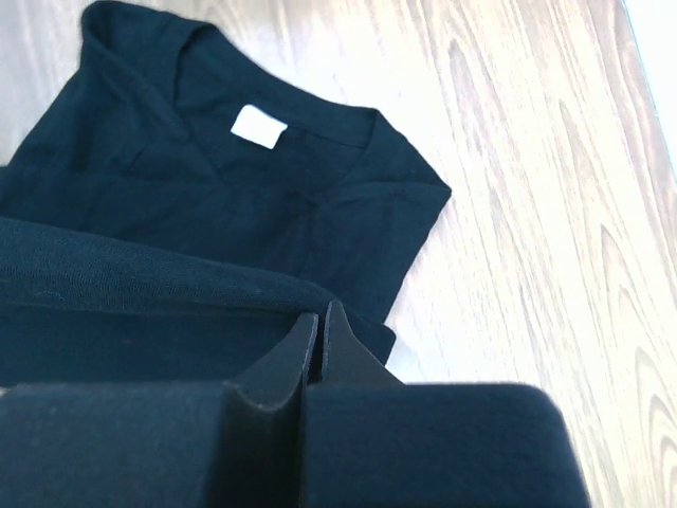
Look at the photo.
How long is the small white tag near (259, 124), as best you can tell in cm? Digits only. 3.3
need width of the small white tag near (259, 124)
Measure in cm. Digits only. 2.2
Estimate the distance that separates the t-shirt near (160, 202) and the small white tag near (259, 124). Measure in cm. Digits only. 8.8
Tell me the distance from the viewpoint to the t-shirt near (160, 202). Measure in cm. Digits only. 28.5
